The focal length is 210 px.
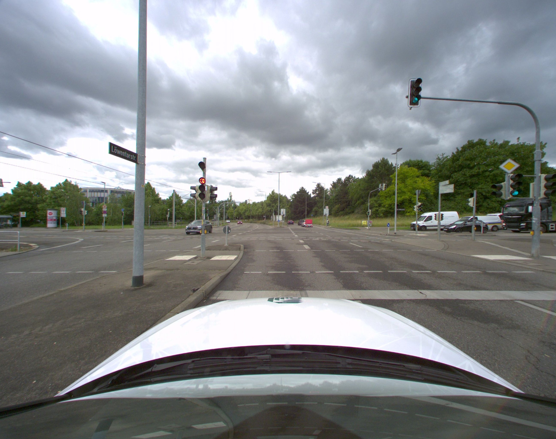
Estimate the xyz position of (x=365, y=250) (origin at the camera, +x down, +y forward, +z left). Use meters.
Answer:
(1.53, 9.99, -4.03)

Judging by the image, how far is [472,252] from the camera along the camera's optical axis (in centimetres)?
912

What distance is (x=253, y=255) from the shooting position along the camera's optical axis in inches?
352

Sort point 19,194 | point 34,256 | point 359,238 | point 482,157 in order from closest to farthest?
point 34,256
point 359,238
point 482,157
point 19,194

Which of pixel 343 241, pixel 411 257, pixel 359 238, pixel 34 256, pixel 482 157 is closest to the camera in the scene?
pixel 411 257

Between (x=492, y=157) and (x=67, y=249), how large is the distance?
62578mm

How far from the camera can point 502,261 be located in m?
7.12

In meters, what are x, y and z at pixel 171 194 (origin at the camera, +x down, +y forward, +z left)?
(-7.90, 70.89, 37.63)

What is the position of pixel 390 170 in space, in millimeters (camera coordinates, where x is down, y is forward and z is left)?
(-11614, 51727, -26975)

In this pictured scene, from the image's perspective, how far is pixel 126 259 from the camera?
8096 millimetres

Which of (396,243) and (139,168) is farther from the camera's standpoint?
(396,243)

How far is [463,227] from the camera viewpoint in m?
22.1

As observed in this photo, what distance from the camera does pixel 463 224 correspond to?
868 inches

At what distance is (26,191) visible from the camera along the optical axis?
52180 millimetres

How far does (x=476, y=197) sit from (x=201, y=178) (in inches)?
673

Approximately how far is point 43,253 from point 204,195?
9.34 m

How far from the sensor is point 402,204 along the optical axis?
54.8 meters

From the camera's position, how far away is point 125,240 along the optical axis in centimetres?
1617

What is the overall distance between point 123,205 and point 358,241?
6358cm

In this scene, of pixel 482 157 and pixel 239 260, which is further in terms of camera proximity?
pixel 482 157

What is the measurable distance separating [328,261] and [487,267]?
470 cm

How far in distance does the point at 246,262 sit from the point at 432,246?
10.0 metres

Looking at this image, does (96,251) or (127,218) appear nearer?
(96,251)
